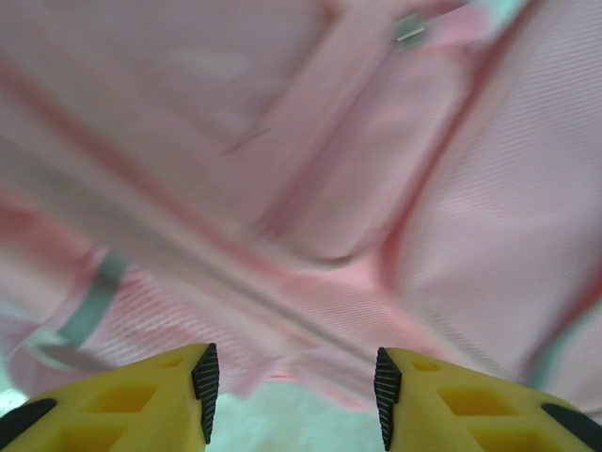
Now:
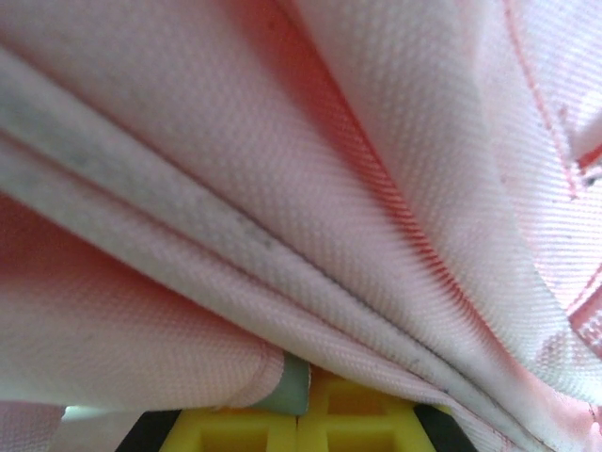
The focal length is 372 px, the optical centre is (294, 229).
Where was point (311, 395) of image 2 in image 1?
on the gripper
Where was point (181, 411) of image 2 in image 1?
on the gripper
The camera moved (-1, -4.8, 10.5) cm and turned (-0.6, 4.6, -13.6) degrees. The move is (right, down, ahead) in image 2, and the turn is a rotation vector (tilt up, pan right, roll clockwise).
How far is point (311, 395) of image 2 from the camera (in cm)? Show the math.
In image 1: it moves with the camera, so can't triangulate
Depth by eye ≈ 6.6 cm
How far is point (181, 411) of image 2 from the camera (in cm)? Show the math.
In image 1: it moves with the camera, so can't triangulate
Depth by eye ≈ 6.1 cm
